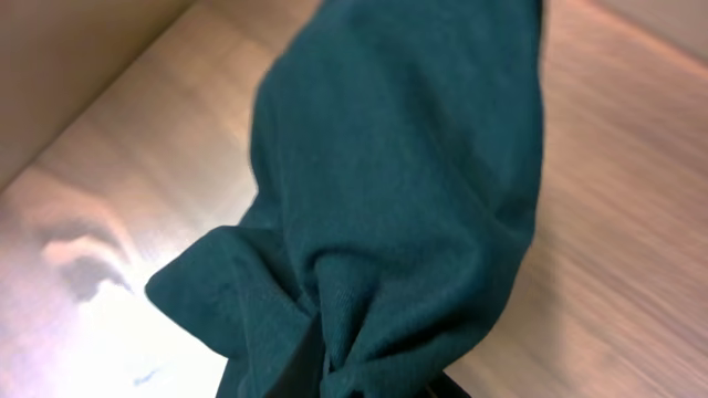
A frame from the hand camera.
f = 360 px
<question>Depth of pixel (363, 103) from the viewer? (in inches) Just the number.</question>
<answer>9.6</answer>
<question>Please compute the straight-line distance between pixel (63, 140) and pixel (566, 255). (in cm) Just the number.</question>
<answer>62.7</answer>
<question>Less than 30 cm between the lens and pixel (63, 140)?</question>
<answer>no</answer>
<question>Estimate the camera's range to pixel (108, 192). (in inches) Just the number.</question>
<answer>17.6</answer>
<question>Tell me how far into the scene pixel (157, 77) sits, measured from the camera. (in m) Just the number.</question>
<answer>0.477</answer>
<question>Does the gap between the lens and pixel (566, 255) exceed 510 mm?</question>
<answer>no</answer>
